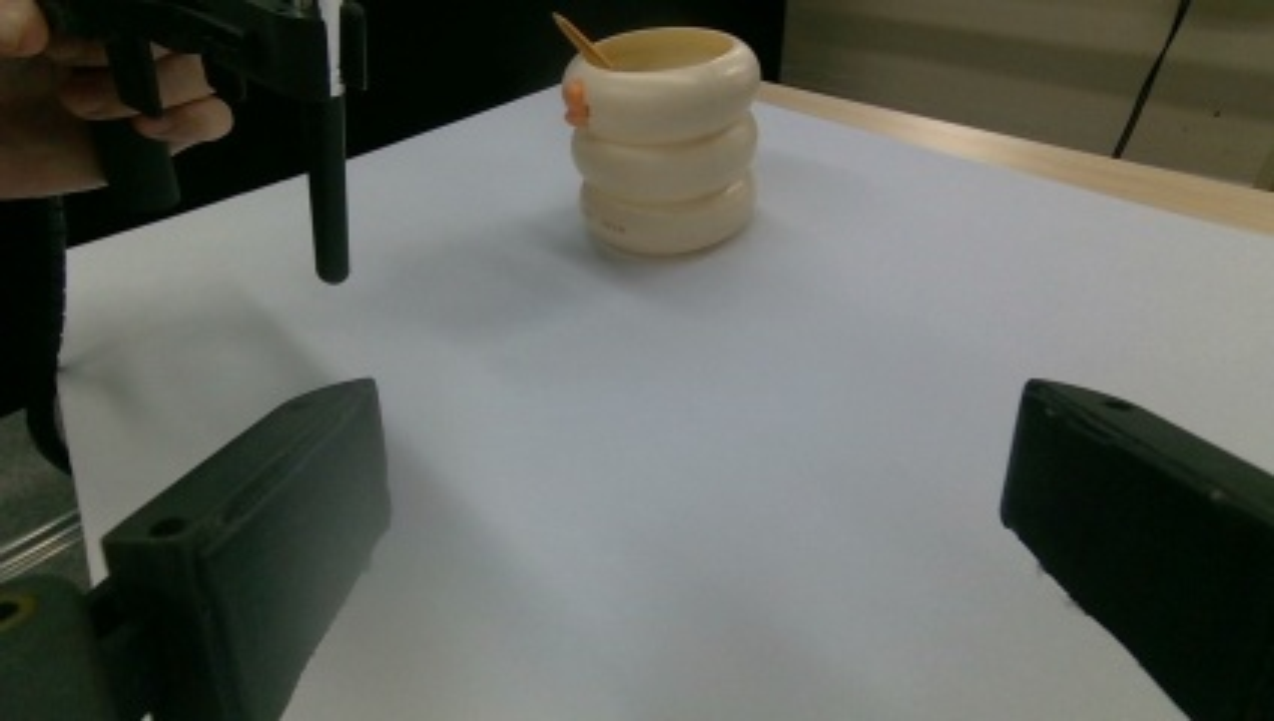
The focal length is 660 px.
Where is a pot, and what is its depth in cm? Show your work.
Location: (662, 142)
Opposite edges: (575, 135), (755, 143)
Size in the image = sqrt((755 - 575)**2 + (143 - 135)**2) = 180 px
Actual size ~ 9.4 cm
Distance = focal length * actual size / size in the image = 660 * 9.4 / 180 = 34.5 cm
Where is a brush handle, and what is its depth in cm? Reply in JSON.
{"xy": [326, 181], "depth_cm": 21.2}
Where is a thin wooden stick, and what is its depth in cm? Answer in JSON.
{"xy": [581, 40], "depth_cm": 33.5}
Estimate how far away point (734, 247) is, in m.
0.366
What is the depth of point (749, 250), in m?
0.363
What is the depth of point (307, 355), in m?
0.327
